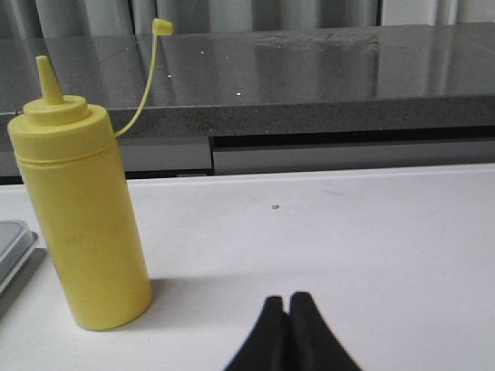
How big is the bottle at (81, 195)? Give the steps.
Actual size ≈ 20.1 cm
Opposite edges: (37, 57), (122, 324)
Size in the image = √((122 − 37)² + (324 − 57)²) = 280 px
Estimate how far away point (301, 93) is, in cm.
57.9
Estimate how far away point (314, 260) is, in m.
0.421
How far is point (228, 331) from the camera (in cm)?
34.4
